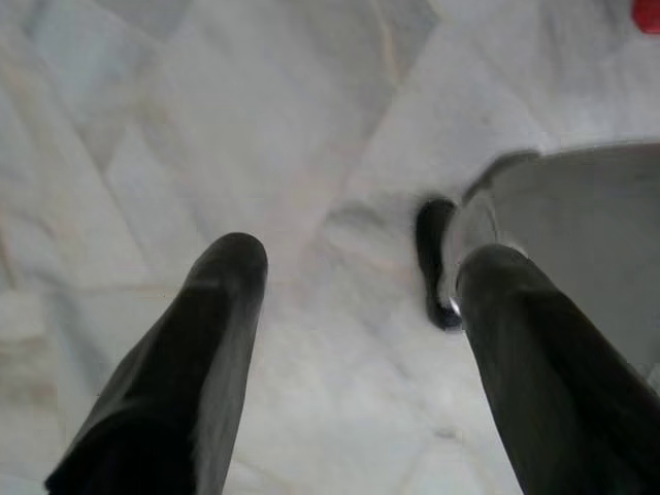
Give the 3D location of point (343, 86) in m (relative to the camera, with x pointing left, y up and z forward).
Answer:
(-0.016, 0.230, 0.603)

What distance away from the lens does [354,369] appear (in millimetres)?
656

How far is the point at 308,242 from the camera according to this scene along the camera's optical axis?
63.6 cm

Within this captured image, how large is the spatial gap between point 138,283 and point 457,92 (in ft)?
1.85

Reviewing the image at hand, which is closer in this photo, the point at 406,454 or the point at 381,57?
the point at 381,57

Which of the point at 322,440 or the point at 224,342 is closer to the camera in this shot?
the point at 224,342

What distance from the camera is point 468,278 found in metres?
0.10

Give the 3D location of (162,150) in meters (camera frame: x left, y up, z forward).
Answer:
(0.257, 0.145, 0.634)

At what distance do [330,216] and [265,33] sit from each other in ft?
0.91

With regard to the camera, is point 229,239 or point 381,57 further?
point 381,57

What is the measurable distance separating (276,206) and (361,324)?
221mm

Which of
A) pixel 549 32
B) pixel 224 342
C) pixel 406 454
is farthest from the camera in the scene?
pixel 406 454

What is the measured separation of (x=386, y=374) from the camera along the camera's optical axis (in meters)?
0.66

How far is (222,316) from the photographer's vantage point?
0.07 m

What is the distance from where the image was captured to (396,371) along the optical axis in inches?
25.73

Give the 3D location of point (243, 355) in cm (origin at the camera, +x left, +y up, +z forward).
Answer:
(1.8, -2.2, 8.3)

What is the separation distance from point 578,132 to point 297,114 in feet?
1.33

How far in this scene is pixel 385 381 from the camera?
656 millimetres

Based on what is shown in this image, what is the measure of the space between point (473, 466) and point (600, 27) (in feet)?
2.23

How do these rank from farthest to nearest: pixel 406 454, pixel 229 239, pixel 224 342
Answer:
pixel 406 454, pixel 229 239, pixel 224 342

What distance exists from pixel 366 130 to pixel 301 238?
185 mm

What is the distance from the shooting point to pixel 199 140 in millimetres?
627

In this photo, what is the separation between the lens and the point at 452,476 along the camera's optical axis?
26.49 inches
